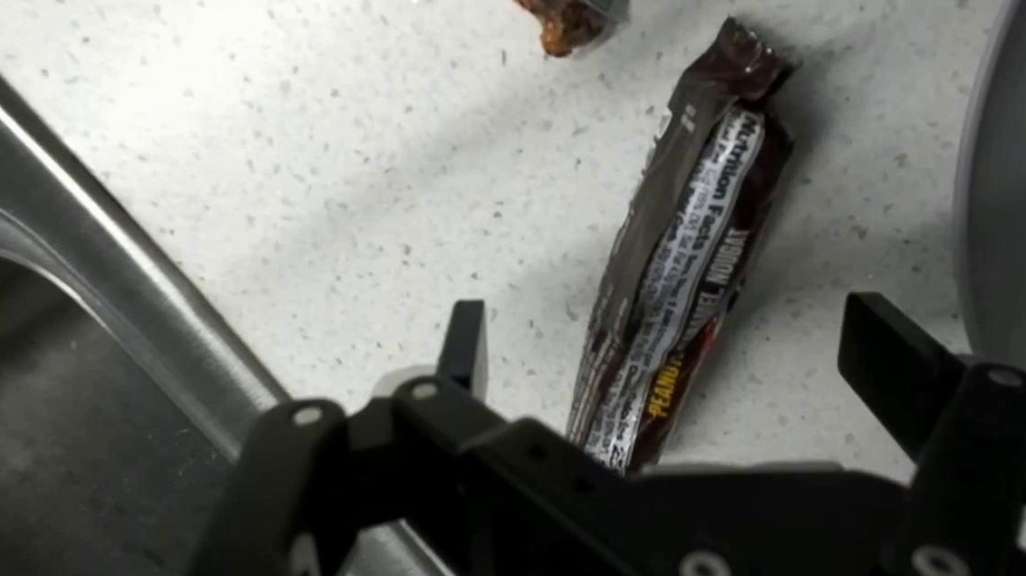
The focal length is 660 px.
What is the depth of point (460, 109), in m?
0.176
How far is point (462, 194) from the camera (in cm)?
18.6
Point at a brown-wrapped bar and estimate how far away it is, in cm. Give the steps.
Location: (689, 235)
Edge pixels: (624, 224), (745, 272)
Apparent size = sqrt((745 - 624)**2 + (272 - 224)**2) = 130 px
Real size ~ 3.1 cm
Distance = focal length * real size / apparent size = 660 * 3.1 / 130 = 15.7 cm
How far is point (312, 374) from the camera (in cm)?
22.5
